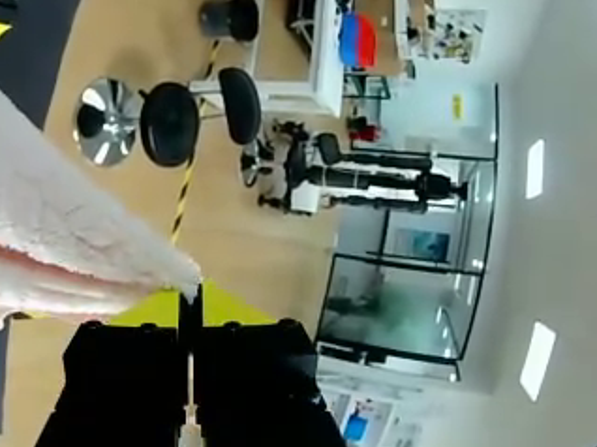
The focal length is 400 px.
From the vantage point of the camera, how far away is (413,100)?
16.397 feet

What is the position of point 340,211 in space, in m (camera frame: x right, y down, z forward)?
(0.571, -0.152, 5.336)

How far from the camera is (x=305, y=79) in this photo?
3.392 meters

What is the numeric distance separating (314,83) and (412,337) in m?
4.069

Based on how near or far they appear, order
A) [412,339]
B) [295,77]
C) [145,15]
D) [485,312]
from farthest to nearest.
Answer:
[412,339] → [485,312] → [295,77] → [145,15]

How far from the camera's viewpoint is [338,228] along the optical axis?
17.550 feet

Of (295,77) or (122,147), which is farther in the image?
(295,77)

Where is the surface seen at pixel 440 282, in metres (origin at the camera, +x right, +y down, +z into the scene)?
(1.855, 0.807, 4.877)

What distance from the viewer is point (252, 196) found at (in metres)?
2.820

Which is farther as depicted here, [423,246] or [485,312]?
[423,246]

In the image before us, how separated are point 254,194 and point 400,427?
106.90 inches

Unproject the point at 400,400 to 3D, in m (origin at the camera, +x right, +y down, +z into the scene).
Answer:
(1.073, 1.729, 3.507)

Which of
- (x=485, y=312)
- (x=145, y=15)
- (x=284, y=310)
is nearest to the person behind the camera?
(x=145, y=15)

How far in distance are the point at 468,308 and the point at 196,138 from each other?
4334mm

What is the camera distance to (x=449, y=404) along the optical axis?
11.402 ft

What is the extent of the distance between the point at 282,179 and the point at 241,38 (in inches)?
54.14

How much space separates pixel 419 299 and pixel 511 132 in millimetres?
2381

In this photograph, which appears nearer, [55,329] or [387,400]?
[55,329]

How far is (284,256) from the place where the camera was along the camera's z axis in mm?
3623

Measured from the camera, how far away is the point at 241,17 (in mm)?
1845

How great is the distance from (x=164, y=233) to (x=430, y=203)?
80.78 inches

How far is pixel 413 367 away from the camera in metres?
4.649

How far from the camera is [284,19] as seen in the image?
2.868 metres
